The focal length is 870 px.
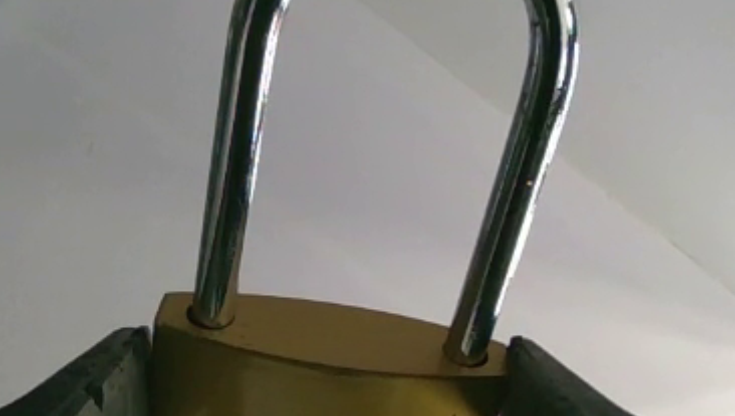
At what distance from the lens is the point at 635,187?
93.8cm

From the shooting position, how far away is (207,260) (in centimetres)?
13.0

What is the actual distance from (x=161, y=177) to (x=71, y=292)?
14.2 cm

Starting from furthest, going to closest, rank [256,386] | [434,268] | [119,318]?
[434,268], [119,318], [256,386]

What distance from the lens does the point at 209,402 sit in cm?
13.2

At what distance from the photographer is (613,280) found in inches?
37.18

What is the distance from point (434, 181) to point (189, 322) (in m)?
0.815

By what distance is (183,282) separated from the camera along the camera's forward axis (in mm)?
851

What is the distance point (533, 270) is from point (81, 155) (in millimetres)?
476

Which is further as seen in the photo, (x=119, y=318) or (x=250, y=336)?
(x=119, y=318)

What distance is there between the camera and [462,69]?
3.111ft

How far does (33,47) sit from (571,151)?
1.866 ft

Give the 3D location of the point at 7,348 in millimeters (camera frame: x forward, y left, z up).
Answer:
(796, 338, -132)

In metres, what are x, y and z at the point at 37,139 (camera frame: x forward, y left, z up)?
(0.835, 0.321, 0.066)

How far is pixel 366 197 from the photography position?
3.016 feet

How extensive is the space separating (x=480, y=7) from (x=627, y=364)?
16.00 inches

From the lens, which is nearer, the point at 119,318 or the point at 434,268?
the point at 119,318

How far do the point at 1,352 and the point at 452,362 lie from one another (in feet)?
2.475

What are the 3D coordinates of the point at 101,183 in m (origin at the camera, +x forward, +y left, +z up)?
(0.845, 0.261, 0.023)

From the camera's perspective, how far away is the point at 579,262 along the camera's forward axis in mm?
938

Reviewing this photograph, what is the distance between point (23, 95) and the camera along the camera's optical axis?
2.752 feet

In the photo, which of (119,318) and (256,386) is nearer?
(256,386)

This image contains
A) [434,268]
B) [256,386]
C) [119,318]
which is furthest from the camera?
[434,268]
